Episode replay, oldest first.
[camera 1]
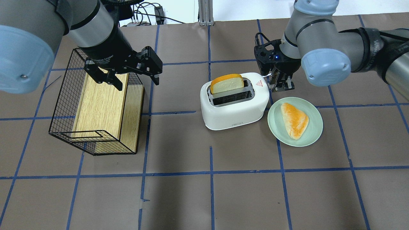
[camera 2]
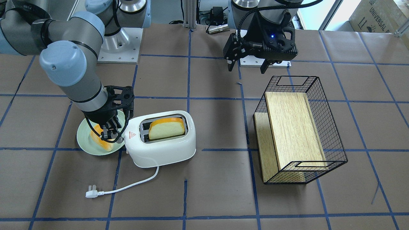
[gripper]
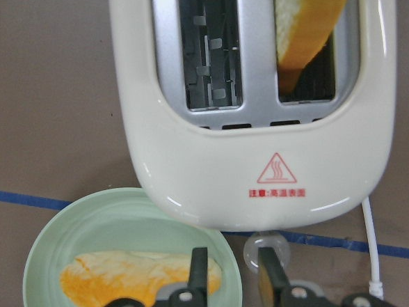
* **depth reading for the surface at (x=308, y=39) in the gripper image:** 12 cm
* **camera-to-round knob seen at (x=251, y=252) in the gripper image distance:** 17 cm
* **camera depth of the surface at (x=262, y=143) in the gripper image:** 14 cm
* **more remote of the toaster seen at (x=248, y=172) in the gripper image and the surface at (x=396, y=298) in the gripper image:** The surface at (x=396, y=298) in the gripper image
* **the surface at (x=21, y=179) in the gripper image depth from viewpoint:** 31 cm
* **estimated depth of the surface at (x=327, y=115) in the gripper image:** 15 cm
